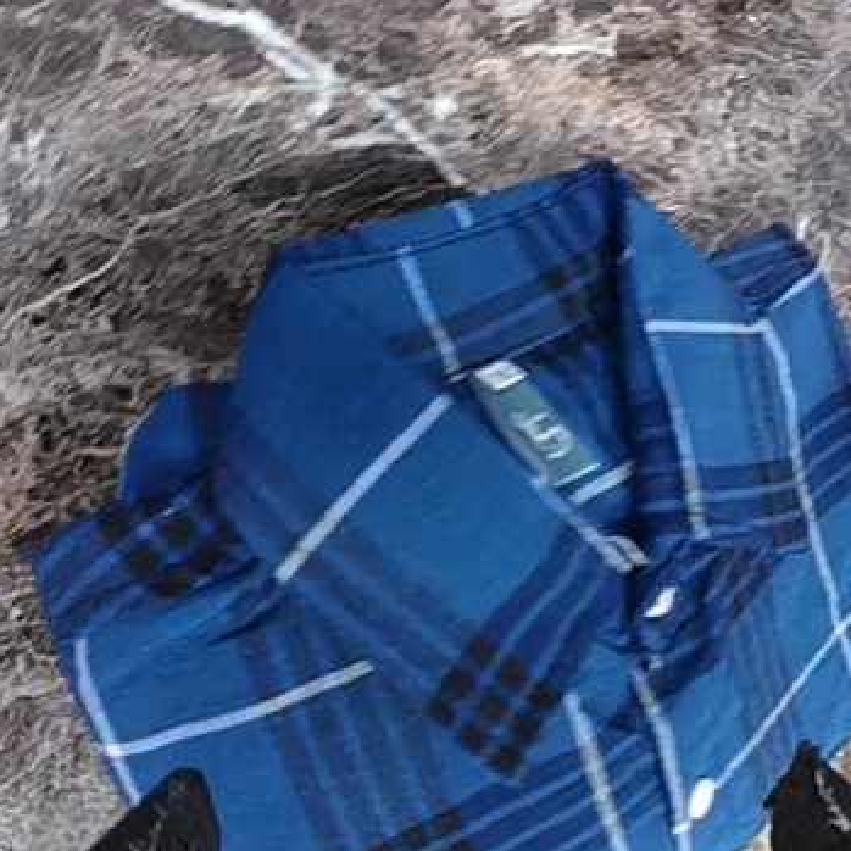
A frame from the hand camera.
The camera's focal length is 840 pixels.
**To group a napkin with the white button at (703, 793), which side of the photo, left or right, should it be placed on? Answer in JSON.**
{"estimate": "right"}

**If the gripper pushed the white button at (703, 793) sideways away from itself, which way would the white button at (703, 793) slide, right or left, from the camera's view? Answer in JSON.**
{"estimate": "right"}

